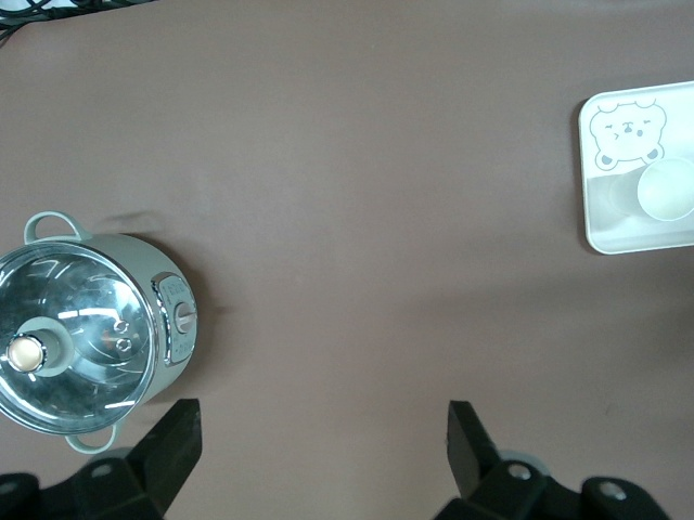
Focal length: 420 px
Camera distance of the surface at <299, 158>?
a) 60.2 centimetres
b) 120.3 centimetres
=> a
Hey, which is nearer the camera, the surface at <85, 501> or the surface at <434, 178>?
a) the surface at <434, 178>
b) the surface at <85, 501>
=> b
Let me know the depth of the surface at <325, 48>.
a) 58.6 centimetres
b) 93.1 centimetres
c) 36.9 centimetres
d) 23.2 centimetres
=> a
Find the real distance, not the image one, between the surface at <85, 501> and the surface at <146, 36>.
a) 66.9 centimetres
b) 32.3 centimetres
c) 138.7 centimetres
d) 15.5 centimetres
=> a
The surface at <258, 209> — depth?
a) 61.2 centimetres
b) 7.8 centimetres
c) 15.5 centimetres
d) 30.8 centimetres
=> a
Can you measure the surface at <457, 129> to the surface at <258, 209>?
a) 47.8 centimetres
b) 30.5 centimetres
=> b
